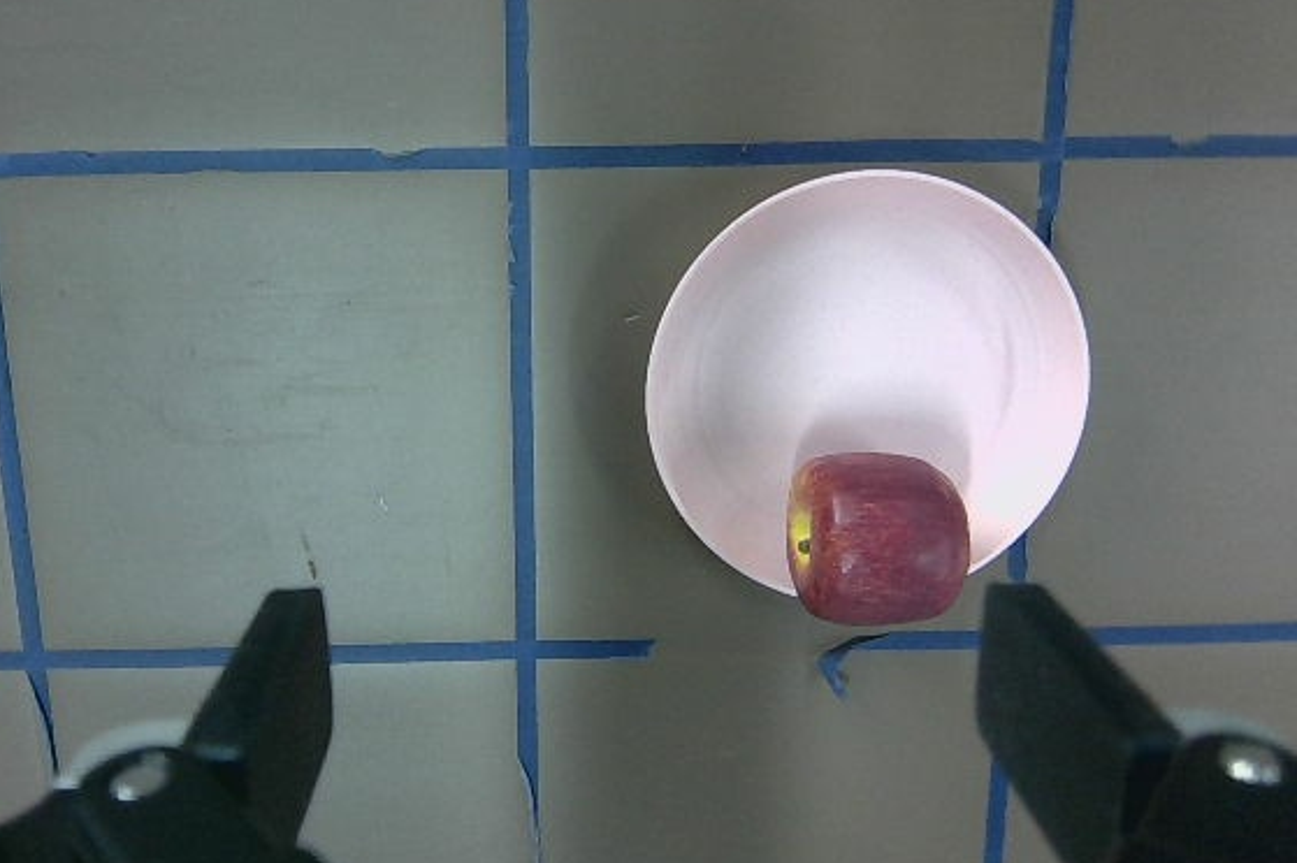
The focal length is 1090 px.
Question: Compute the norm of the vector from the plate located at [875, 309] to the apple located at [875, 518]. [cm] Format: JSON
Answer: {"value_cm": 10.0}

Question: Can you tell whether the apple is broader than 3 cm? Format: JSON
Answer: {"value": true}

